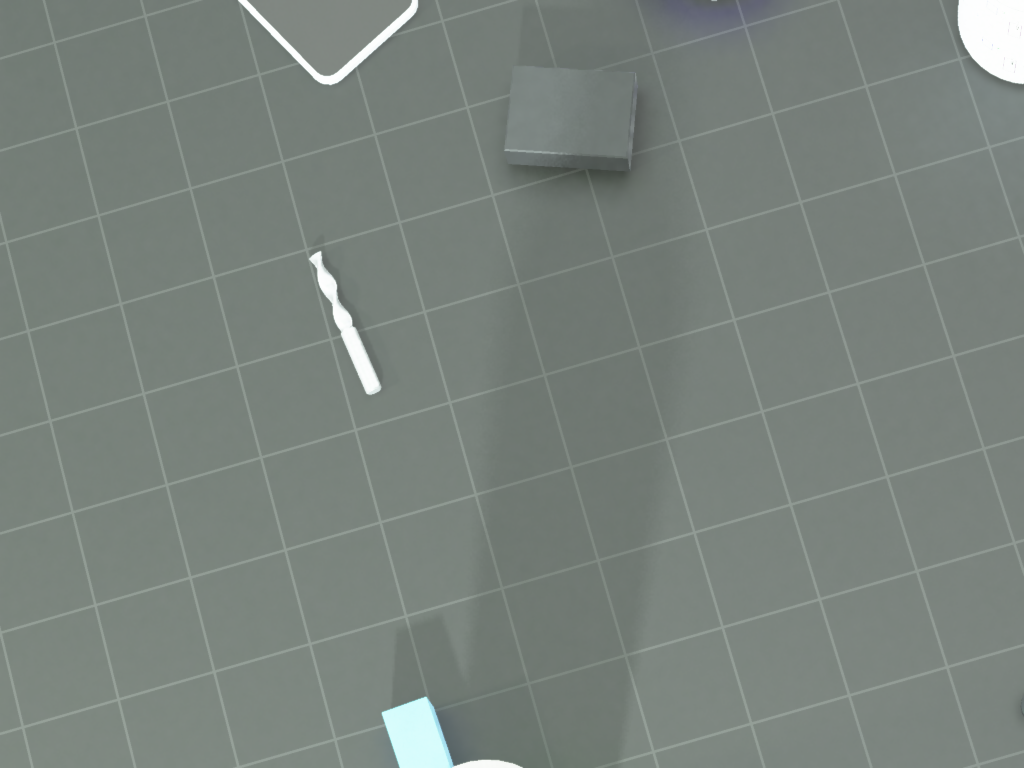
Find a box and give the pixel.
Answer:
[571, 118]

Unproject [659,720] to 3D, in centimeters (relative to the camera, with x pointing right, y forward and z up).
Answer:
(7.4, 167.3, -16.8)

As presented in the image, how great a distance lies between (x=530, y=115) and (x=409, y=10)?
0.309ft

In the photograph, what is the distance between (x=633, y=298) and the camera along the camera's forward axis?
5.672ft

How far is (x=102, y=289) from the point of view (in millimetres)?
1757

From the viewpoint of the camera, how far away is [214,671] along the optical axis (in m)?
1.700

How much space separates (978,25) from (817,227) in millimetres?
132

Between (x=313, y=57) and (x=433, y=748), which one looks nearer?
(x=433, y=748)

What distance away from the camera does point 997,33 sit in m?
1.680

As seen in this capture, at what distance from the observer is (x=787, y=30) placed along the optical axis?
1.758 metres

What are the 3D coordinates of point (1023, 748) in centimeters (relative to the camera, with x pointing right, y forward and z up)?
(25.2, 165.3, -18.0)

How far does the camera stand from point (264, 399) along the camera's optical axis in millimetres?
1733

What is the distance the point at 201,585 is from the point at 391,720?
0.132 m

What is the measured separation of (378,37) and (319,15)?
0.034 meters

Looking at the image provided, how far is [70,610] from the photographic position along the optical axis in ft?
5.625

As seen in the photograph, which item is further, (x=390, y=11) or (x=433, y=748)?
(x=390, y=11)

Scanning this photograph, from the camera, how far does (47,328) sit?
69.05 inches
